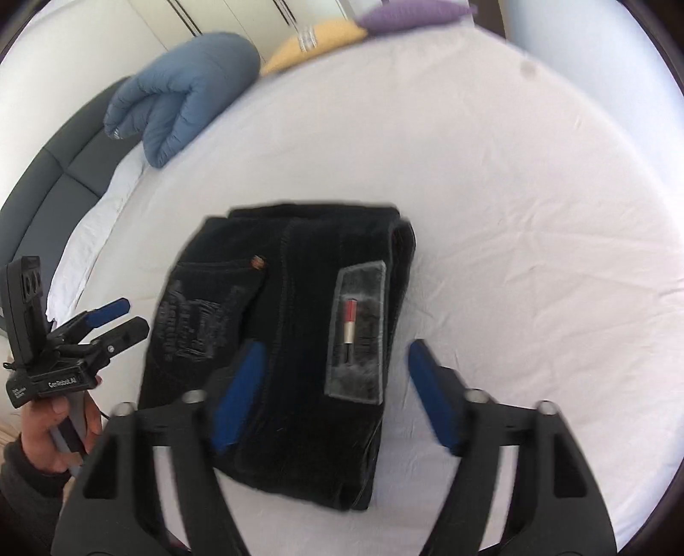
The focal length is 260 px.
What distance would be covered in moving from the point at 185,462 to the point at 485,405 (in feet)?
0.300

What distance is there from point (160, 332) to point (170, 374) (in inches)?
2.11

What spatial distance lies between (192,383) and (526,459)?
26.1 cm

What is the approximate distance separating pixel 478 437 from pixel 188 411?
9.0 centimetres

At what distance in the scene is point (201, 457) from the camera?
5.1 cm

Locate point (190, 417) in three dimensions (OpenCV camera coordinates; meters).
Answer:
(-0.049, 0.042, 0.066)

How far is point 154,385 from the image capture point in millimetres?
222

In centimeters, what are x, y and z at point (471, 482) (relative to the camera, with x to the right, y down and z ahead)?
(3.1, 4.8, 4.5)

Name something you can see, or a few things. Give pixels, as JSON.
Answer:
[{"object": "dark grey headboard", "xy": [47, 193]}, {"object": "pants", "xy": [299, 257]}, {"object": "grey waist label", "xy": [359, 334]}]

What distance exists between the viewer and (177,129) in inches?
24.52

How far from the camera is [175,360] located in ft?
0.743

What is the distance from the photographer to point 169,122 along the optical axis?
24.31 inches

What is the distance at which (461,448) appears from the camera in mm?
64

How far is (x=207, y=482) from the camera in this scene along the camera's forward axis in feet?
0.143

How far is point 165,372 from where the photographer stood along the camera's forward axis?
0.225 metres
